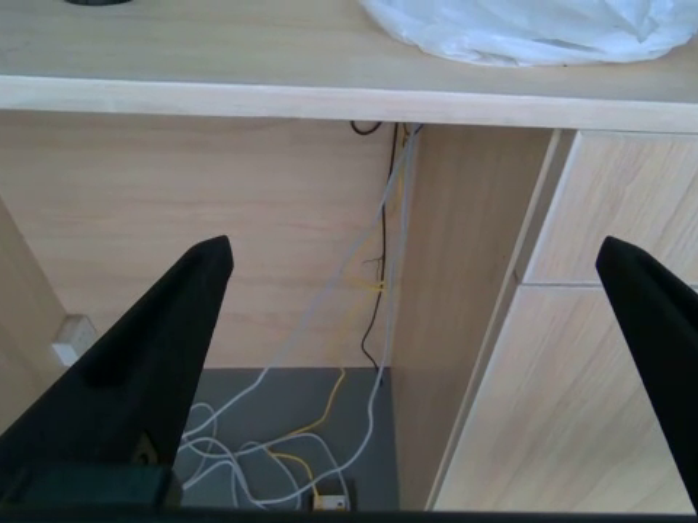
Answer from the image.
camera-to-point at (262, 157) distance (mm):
861
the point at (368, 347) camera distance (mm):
1177
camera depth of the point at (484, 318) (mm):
446
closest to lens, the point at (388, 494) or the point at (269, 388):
point at (388, 494)
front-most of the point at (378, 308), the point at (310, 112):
point at (310, 112)
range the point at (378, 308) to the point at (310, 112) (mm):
828
